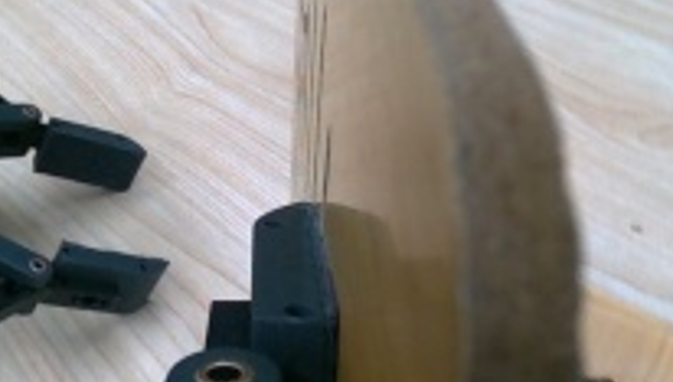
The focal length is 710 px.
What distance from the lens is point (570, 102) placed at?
0.298 m

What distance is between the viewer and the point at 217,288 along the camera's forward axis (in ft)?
0.839

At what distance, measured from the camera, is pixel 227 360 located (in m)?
0.077

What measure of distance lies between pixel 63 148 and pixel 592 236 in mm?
198

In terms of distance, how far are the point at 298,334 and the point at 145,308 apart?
0.183 meters

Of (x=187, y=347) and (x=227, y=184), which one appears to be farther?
(x=227, y=184)

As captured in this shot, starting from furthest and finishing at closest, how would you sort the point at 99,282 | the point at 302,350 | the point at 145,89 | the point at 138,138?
the point at 145,89, the point at 138,138, the point at 99,282, the point at 302,350

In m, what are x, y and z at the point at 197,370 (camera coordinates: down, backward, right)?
(0.020, -0.075, -0.015)

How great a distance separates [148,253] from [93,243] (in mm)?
26

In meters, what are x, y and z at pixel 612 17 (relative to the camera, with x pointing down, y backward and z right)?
(-0.076, -0.331, 0.121)

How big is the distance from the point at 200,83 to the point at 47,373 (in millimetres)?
156

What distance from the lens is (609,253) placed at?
24.9 centimetres

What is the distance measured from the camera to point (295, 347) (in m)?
0.084

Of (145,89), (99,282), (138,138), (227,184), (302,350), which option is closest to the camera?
(302,350)

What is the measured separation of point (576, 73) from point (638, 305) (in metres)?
0.114

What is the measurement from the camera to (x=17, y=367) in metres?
0.242

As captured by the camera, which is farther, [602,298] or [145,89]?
[145,89]

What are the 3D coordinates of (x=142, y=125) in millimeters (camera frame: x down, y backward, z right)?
(-30, -322, -89)

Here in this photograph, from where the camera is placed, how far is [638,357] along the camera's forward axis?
214mm

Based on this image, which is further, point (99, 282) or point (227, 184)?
point (227, 184)

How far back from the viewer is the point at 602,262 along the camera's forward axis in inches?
9.70

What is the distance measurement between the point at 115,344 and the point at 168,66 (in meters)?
0.156

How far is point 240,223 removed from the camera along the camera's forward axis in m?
0.275
